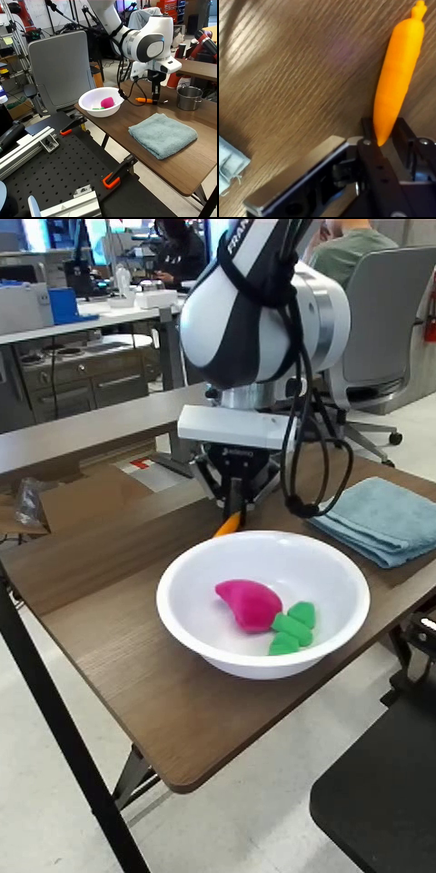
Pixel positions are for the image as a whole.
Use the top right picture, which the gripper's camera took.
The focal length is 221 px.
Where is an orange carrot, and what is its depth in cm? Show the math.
Location: (396, 69)
Opposite edges: (381, 67), (412, 76)
Size in pixels = sqrt((412 - 381)**2 + (76 - 67)**2) = 32 px
Physical size ~ 2.2 cm
Distance = focal length * physical size / size in pixels = 221 * 2.2 / 32 = 15.2 cm
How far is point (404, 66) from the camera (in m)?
0.15
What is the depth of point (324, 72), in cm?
16.6
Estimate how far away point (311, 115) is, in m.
0.18
